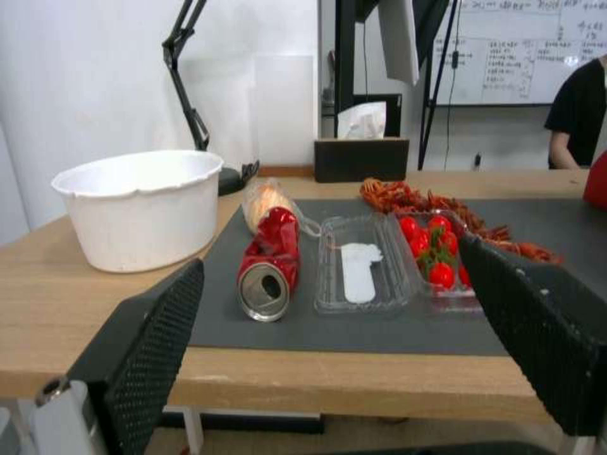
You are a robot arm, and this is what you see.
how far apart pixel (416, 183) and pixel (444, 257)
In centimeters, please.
41.4 cm.
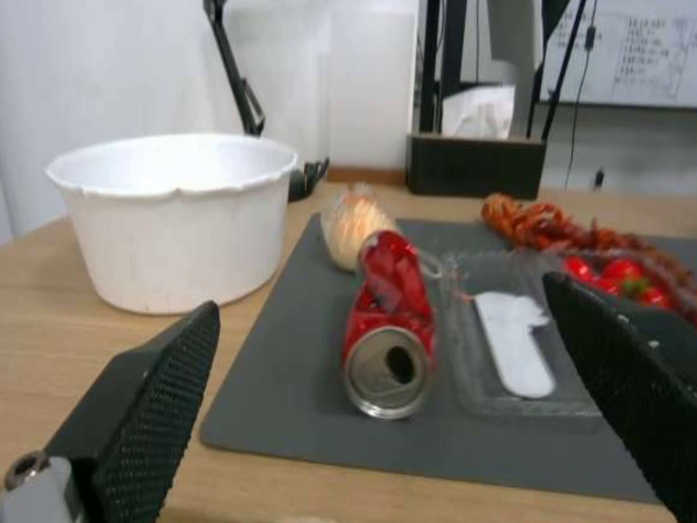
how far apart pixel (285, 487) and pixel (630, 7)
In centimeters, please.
290.8 cm.
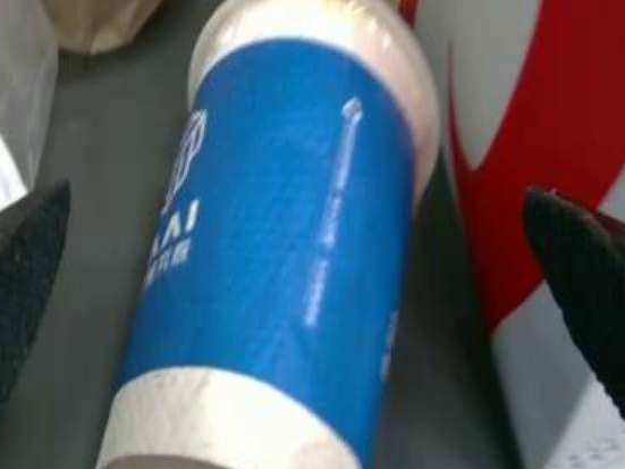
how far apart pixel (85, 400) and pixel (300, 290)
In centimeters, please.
8.1 cm.
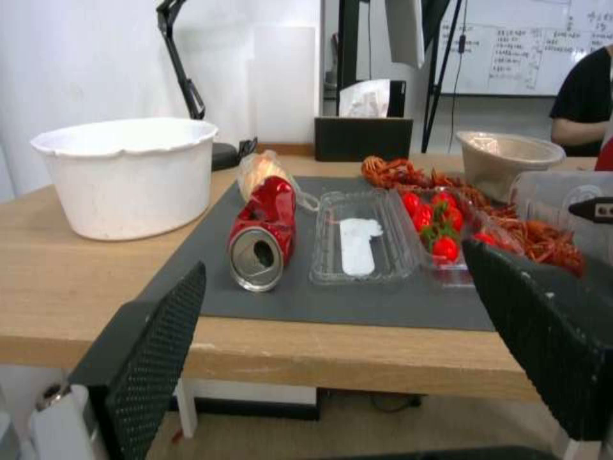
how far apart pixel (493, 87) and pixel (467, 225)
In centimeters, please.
267.6 cm.
